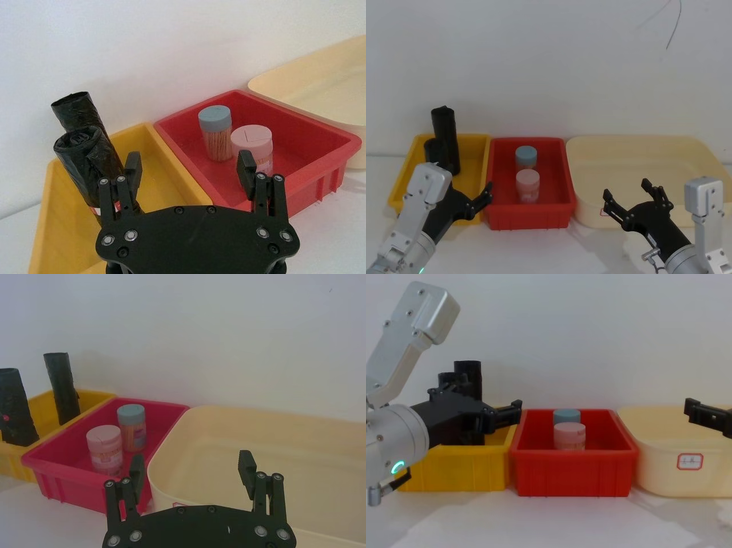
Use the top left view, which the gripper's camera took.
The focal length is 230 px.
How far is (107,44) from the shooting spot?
0.328 m

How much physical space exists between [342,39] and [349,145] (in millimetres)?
392

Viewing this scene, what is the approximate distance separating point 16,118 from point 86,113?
0.415ft

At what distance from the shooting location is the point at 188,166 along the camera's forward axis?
0.280m

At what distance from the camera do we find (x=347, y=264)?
0.222m

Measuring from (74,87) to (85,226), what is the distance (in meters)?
0.204

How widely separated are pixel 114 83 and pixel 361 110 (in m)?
0.468

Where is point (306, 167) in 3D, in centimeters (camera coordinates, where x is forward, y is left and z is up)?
(23.8, -13.2, -3.2)

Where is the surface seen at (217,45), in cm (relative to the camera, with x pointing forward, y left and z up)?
(40.5, -6.5, 16.6)

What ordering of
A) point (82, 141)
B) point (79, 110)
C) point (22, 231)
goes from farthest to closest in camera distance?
point (22, 231) > point (79, 110) > point (82, 141)

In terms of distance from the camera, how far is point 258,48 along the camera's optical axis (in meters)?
0.441

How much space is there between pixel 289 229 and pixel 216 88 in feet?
1.162

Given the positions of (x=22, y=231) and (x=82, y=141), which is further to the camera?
(x=22, y=231)

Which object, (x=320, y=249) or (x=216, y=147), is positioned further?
(x=216, y=147)

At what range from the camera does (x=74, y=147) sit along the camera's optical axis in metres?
0.176

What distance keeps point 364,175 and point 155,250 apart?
0.331 m

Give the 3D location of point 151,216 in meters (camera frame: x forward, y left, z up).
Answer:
(0.119, 0.016, -0.042)

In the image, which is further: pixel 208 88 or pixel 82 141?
pixel 208 88

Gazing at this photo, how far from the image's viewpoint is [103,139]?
193 mm

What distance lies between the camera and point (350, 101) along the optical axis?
18.36 inches

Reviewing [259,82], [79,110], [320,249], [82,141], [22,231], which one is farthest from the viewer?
[259,82]

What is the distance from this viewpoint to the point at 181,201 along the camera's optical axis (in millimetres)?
320

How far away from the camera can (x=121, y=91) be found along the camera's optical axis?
1.183 feet
